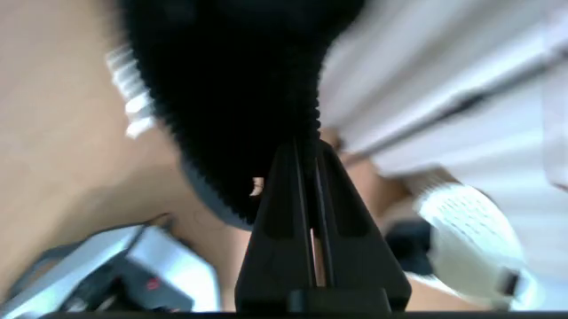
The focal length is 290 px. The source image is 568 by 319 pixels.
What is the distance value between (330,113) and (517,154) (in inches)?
26.51

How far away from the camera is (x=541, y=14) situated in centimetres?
47.6

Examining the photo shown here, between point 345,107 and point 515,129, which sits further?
point 345,107

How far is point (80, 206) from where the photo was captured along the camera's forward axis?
1.000 metres

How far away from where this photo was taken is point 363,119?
3.741ft

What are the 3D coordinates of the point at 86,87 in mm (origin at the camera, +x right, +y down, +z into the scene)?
(-725, -272, 1040)

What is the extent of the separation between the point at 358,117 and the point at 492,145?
465mm

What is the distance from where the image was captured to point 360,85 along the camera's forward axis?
3.155 ft

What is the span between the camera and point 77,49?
1051 millimetres

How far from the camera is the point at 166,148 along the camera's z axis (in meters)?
1.090

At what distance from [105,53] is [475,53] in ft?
3.945

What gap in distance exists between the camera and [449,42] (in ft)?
2.067

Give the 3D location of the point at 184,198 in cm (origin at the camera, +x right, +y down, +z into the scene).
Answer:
(-37.4, 14.5, 108.1)

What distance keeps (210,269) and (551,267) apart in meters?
1.231

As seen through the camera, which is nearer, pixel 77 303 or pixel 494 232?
pixel 77 303

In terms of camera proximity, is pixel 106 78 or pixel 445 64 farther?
pixel 106 78

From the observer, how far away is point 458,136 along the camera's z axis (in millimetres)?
906

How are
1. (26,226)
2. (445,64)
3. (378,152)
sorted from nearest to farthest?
(445,64) → (26,226) → (378,152)

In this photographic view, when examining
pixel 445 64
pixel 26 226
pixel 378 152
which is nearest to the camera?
pixel 445 64

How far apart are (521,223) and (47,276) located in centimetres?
155.5

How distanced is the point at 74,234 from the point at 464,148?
4.468 feet

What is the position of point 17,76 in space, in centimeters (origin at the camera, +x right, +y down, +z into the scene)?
(-94.0, -29.9, 99.2)

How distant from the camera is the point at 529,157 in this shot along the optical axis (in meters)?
0.779
